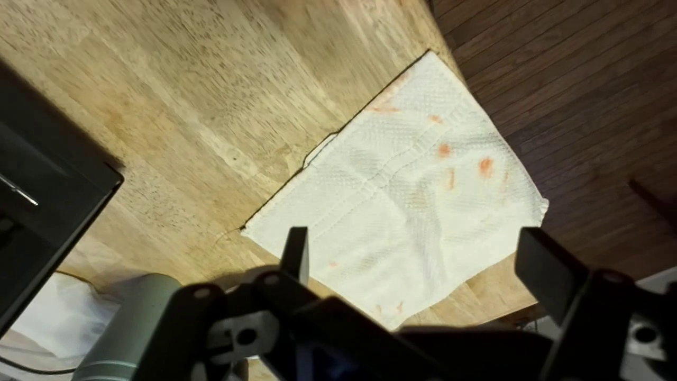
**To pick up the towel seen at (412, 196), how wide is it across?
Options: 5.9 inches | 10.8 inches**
10.8 inches

